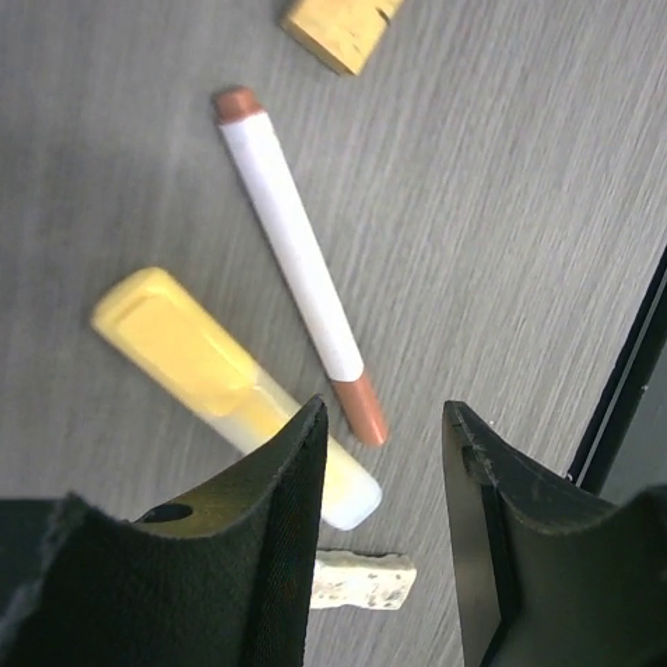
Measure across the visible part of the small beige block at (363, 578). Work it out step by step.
True size ≈ 2.1 cm
Edges: (363, 607), (364, 555)
Size in the image = √((364 - 363)² + (607 - 555)²) = 52 px
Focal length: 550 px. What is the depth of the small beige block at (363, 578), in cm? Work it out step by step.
Distance = focal length · true size / size in the image = 550 · 2.1 / 52 = 22.2 cm
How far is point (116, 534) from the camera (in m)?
0.038
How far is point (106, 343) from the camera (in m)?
0.156
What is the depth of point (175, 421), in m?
0.174
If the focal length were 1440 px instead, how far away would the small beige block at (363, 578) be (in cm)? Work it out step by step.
Distance = focal length · true size / size in the image = 1440 · 2.1 / 52 = 58.2 cm
